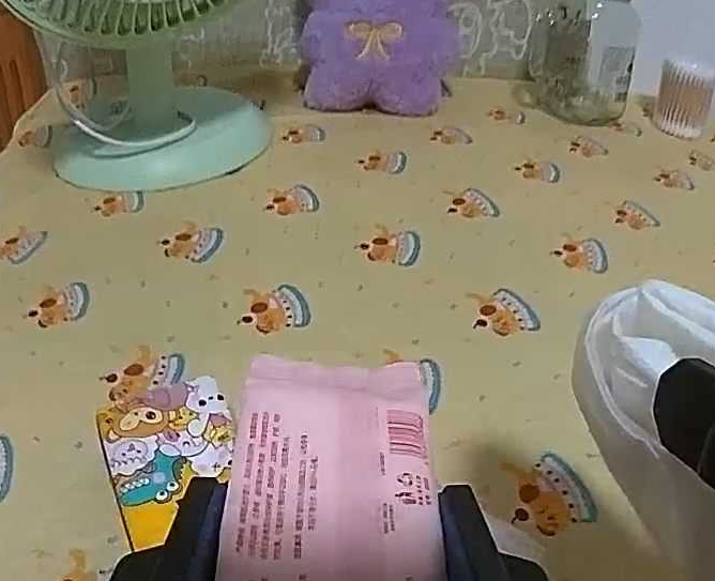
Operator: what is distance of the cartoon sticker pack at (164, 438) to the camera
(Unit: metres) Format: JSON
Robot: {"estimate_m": 0.230}
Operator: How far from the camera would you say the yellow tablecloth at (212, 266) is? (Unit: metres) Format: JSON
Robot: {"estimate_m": 0.362}
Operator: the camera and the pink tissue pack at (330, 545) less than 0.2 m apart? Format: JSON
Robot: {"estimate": true}
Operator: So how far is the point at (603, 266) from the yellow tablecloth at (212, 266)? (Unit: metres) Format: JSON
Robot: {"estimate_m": 0.228}
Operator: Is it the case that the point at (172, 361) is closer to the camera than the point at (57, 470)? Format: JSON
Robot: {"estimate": false}
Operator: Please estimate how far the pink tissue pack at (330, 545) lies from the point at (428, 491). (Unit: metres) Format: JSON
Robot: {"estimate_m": 0.022}
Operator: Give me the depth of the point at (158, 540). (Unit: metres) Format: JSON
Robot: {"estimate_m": 0.194}
